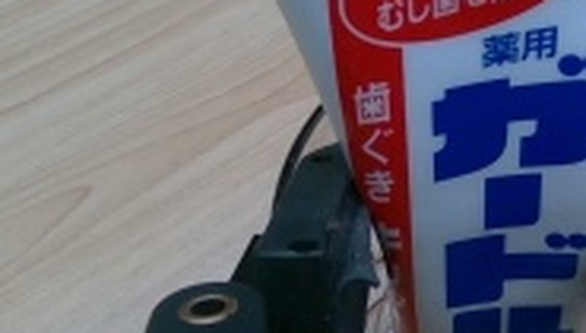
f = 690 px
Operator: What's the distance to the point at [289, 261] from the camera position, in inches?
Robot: Looks like 2.9 inches.
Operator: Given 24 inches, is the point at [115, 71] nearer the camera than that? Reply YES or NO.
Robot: YES.
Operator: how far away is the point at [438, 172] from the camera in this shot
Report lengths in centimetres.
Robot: Its depth is about 7.6 centimetres.
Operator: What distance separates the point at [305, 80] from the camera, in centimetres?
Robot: It's 25.0 centimetres away.
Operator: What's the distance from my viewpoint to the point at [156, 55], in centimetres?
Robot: Around 27.0 centimetres.
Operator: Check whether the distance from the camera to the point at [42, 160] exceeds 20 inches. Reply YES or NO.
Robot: NO.
